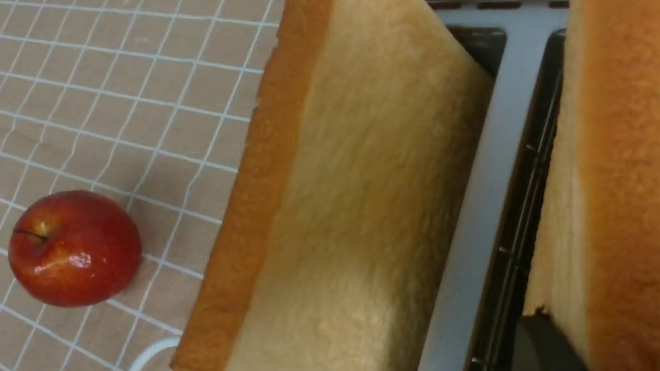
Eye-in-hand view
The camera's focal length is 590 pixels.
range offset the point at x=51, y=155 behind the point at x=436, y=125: 0.36 metres
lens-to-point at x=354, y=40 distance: 0.14 metres
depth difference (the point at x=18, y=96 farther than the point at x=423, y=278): 0.41 metres
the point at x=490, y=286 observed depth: 0.16 metres
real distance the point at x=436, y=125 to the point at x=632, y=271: 0.10 metres
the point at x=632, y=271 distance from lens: 0.08 metres
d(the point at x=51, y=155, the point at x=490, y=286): 0.48 metres
